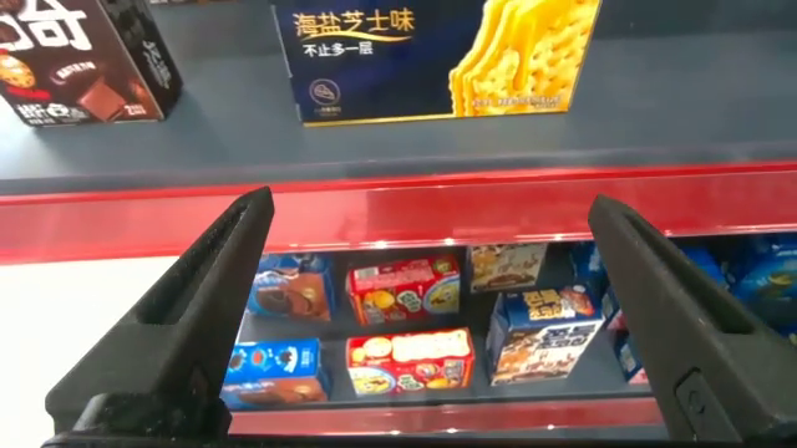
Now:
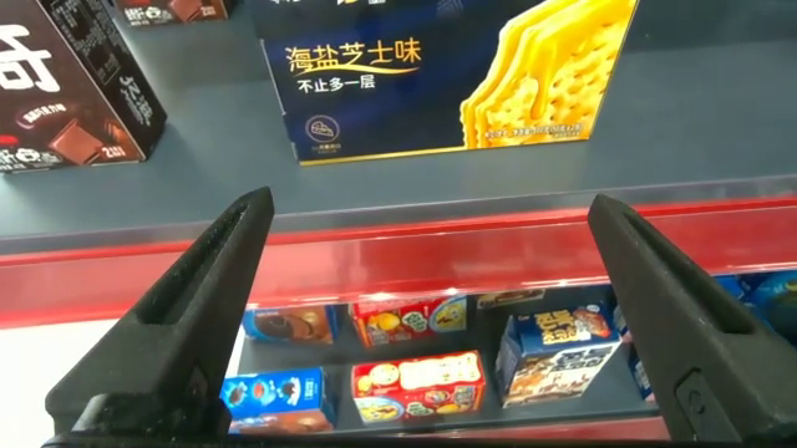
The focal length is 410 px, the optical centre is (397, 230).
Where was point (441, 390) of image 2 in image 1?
[431, 363]
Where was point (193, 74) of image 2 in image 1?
[207, 47]
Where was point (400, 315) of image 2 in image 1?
[395, 293]
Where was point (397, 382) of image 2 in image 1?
[390, 355]
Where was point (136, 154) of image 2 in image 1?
[155, 114]
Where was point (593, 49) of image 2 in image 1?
[568, 24]
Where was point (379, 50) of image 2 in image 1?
[376, 18]
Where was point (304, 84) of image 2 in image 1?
[309, 48]
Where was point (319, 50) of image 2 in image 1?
[323, 17]
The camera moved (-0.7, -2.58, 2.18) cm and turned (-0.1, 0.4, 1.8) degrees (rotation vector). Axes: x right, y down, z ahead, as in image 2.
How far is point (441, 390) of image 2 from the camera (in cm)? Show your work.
Match in image 1: (431, 363)
Lens distortion: small
Without the rotation = (431, 363) rotated by (0.1, -0.4, -1.8) degrees = (432, 361)
Shift in y = 361 - 390 = -29 px
Pixels from centre = 361 - 230 = 131 px
Depth = (focal length · move down - pixels from centre · move ahead) / shift = (410 · (-2.58) - 131 · 2.18) / (-29) = (-1057.8 - 285.58) / (-29) = -1343.38 / (-29) = 46.3 cm
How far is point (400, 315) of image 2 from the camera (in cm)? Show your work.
Match in image 1: (395, 293)
Lens distortion: small
Without the rotation = (395, 293) rotated by (0.1, -0.4, -1.8) degrees = (394, 292)
Shift in y = 292 - 315 = -23 px
Pixels from centre = 292 - 230 = 62 px
Depth = (focal length · move down - pixels from centre · move ahead) / shift = (410 · (-2.58) - 62 · 2.18) / (-23) = (-1057.8 - 135.16) / (-23) = -1192.96 / (-23) = 51.9 cm
